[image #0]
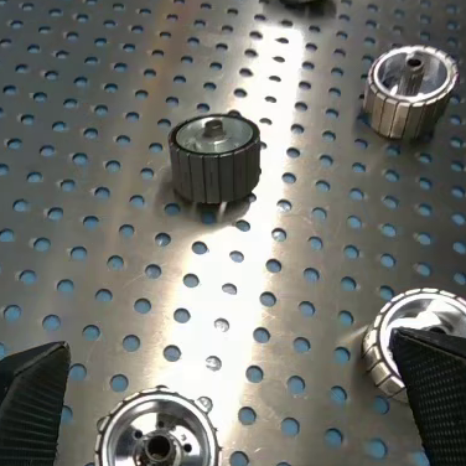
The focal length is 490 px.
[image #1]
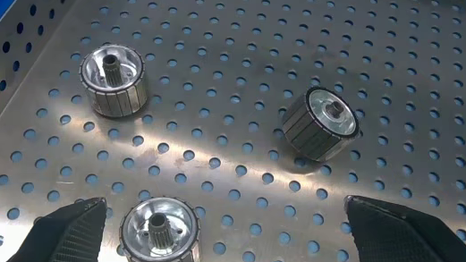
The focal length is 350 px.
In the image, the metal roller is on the left.
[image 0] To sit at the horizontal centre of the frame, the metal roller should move left.
